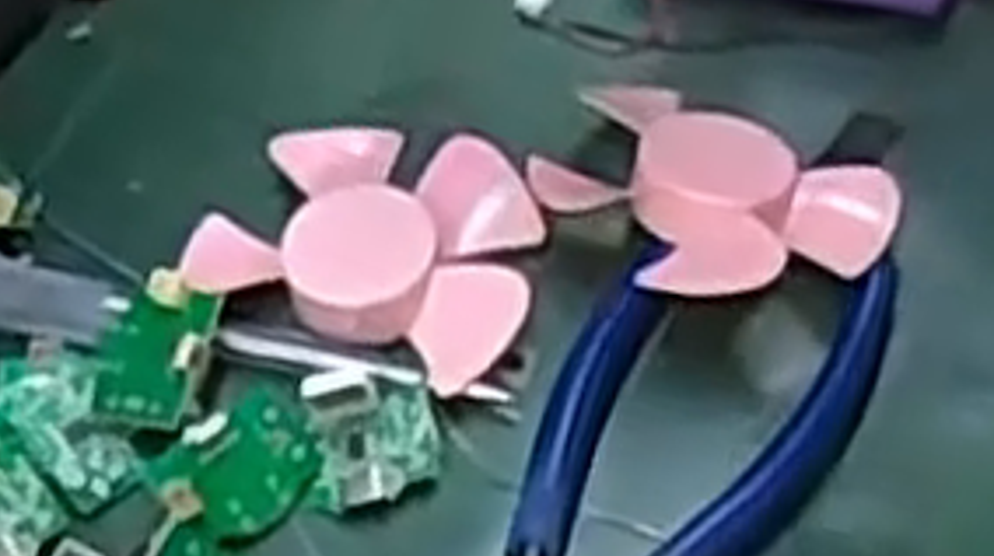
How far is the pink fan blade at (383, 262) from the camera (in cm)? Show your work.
Edge pixels: (198, 223), (513, 352)
Actual size ≈ 7.0 cm
Apparent size = sqrt((513 - 198)^2 + (352 - 223)^2) = 340 px
Focal length ≈ 2250 px
Distance = focal length * actual size / apparent size = 2250 * 7.0 / 340 = 46.3 cm
